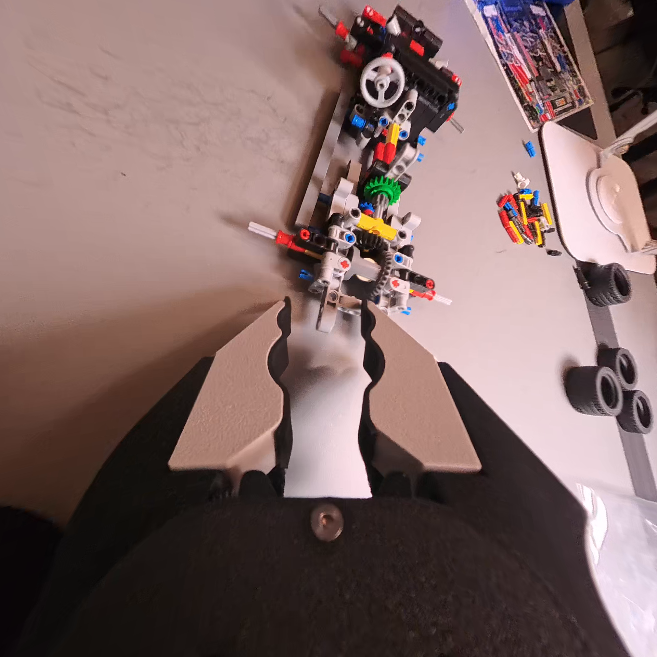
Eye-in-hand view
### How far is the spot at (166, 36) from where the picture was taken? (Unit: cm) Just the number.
15.4

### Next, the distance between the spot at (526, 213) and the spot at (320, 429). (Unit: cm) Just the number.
28.2

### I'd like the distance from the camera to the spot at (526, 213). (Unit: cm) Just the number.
26.6

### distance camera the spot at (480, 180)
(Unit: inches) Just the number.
9.9

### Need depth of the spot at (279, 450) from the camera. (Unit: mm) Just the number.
73

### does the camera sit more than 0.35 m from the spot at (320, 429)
No

